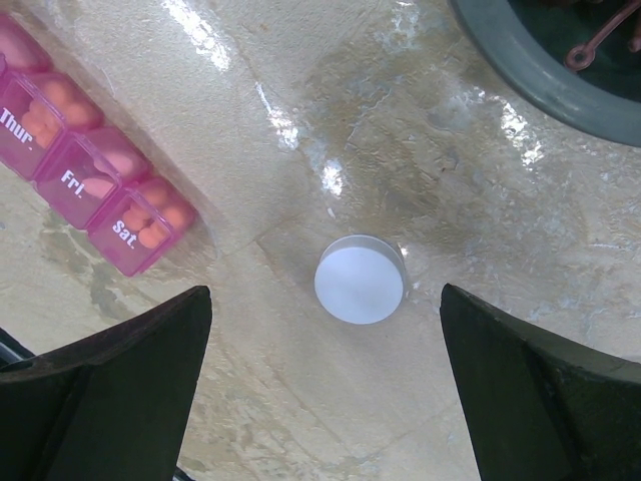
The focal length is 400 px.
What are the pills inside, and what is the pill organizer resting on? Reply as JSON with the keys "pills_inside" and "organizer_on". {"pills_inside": "pill organizer compartments", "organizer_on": "mottled grey-beige surface"}
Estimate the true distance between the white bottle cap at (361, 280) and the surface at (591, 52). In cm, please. approximately 10.9 cm
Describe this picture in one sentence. A gripper's two dark fingers reach over a shiny, mottled grey-beige surface with a white round object between them, a pink pill organizer at the upper left and part of a dark round container at the upper right.
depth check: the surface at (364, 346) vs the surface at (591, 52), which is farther the surface at (364, 346)
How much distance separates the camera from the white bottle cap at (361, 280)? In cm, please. approximately 16.8 cm
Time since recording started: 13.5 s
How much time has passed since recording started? 13.5 s have passed since recording started.
